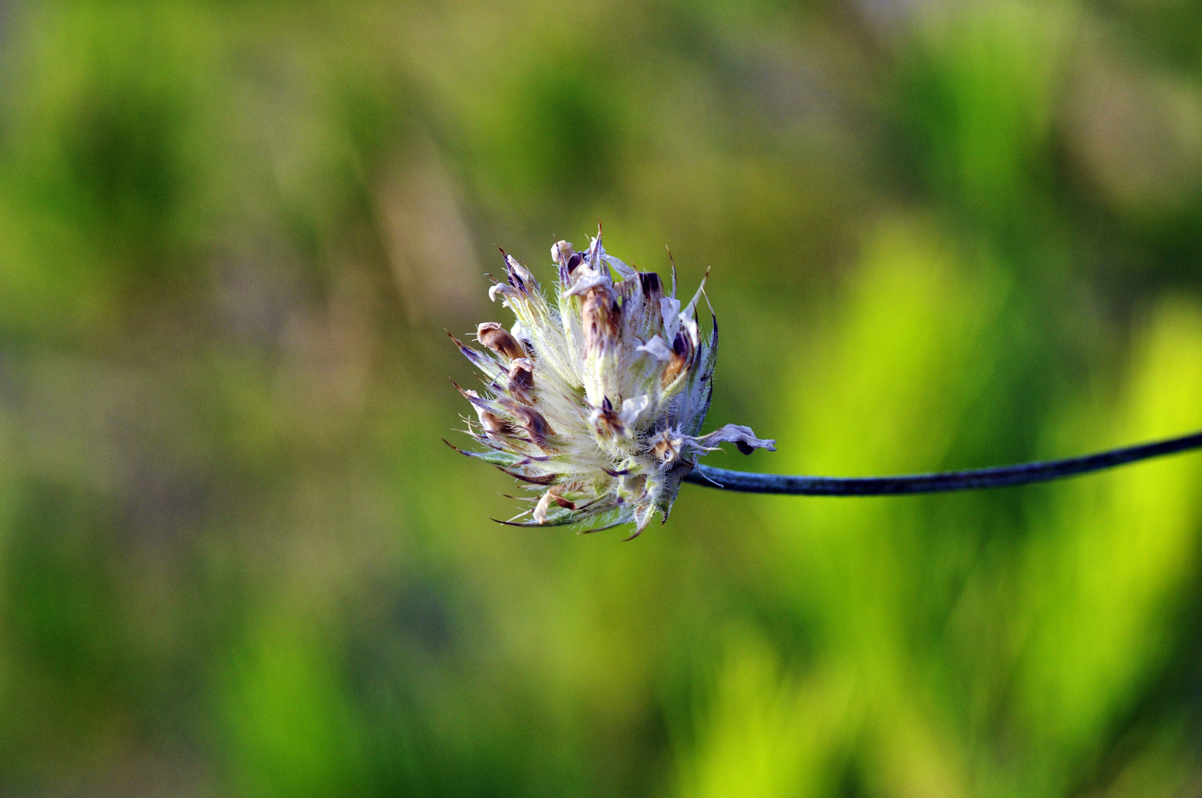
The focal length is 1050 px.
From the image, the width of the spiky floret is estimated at 22mm.
